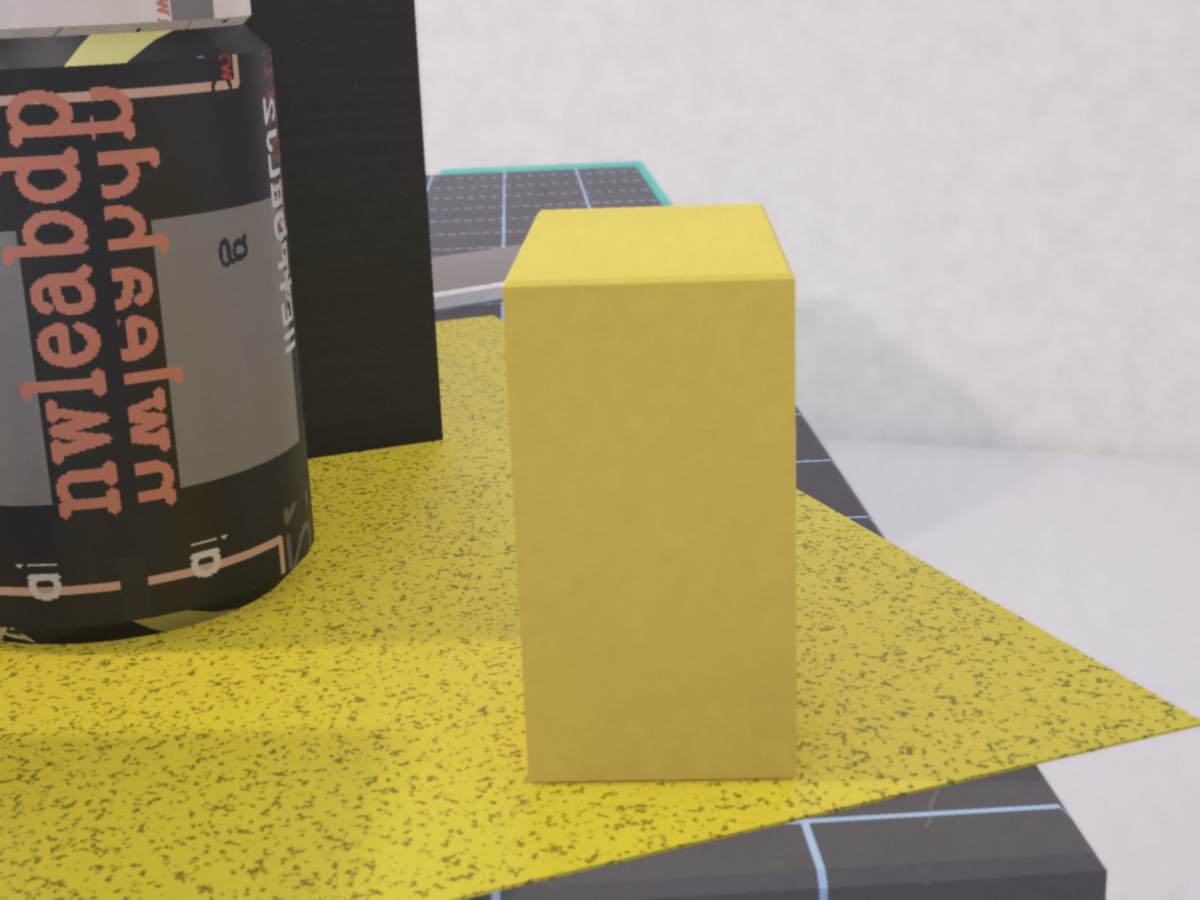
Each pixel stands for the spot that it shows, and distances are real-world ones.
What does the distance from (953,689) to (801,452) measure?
158 millimetres

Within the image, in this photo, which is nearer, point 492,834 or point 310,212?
point 492,834

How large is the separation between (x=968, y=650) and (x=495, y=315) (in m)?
0.36

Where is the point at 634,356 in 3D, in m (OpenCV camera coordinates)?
(0.005, -0.014, 0.252)

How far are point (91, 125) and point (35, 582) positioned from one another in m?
0.09

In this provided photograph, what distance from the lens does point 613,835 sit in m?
0.26

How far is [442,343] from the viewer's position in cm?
60.2

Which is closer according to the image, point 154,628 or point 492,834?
point 492,834

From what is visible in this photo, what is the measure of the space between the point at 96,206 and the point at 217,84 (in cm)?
3.5

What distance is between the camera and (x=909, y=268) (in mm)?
3573

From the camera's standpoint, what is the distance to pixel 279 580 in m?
0.36

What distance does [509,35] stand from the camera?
372.4 centimetres

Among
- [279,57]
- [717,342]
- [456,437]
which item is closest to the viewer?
[717,342]

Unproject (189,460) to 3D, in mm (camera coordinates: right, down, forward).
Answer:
(-82, 2, 332)

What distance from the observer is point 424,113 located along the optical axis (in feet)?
12.61

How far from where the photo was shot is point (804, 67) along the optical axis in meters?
3.53

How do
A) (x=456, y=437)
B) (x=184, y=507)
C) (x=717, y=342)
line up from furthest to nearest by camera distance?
(x=456, y=437) > (x=184, y=507) > (x=717, y=342)

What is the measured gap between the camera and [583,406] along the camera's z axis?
25.4cm

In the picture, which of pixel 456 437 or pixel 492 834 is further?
pixel 456 437

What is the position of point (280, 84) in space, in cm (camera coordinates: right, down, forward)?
(-8.4, -9.6, 43.5)

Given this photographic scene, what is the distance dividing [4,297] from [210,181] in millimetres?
45

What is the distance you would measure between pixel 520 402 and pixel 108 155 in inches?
4.27

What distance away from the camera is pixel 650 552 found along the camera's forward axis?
10.25 inches
